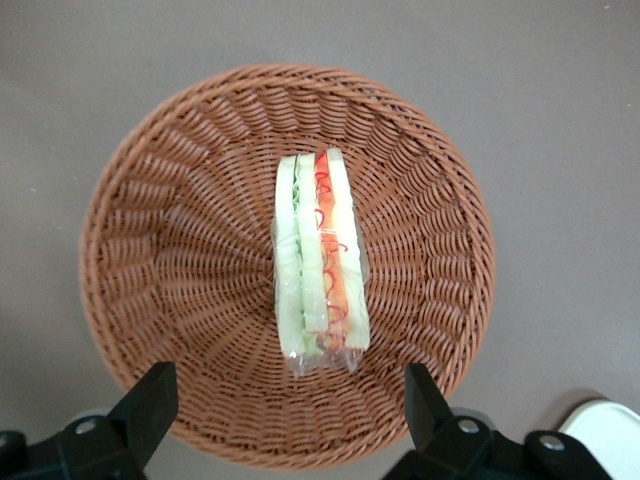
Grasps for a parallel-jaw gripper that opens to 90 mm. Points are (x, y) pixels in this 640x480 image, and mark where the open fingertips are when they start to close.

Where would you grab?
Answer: [[254, 291], [388, 288]]

